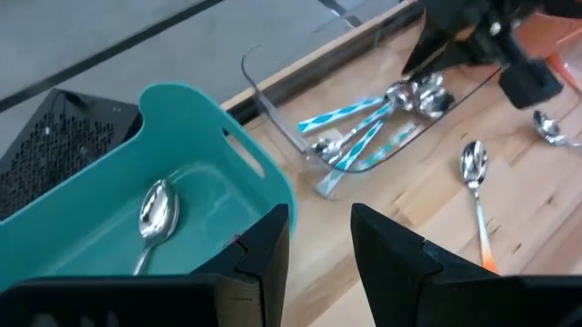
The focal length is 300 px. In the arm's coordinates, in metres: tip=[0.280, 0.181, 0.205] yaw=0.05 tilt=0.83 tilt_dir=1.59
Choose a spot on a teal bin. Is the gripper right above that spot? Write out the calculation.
Teal bin: pixel (196, 136)
Where the gripper would land: (297, 281)
Error right in the image ~ -0.104 m
Error up in the image ~ 0.133 m
Image right, in the arm's axes = (cos(yaw), sin(yaw)) = (cos(0.05), sin(0.05)) = (0.999, 0.050)
Image up, in the arm's axes = (-sin(yaw), cos(yaw)) = (-0.050, 0.999)
Move = error right * image right + error up * image up = -0.104 * (0.999, 0.050) + 0.133 * (-0.050, 0.999) = (-0.111, 0.128) m
New position = tip + move = (0.280, 0.181) + (-0.111, 0.128) = (0.169, 0.309) m
Distance to move = sqrt((-0.111)**2 + 0.128**2) = 0.169 m
Lined up (within 0.02 m)? 0.169 >= 0.02, so no
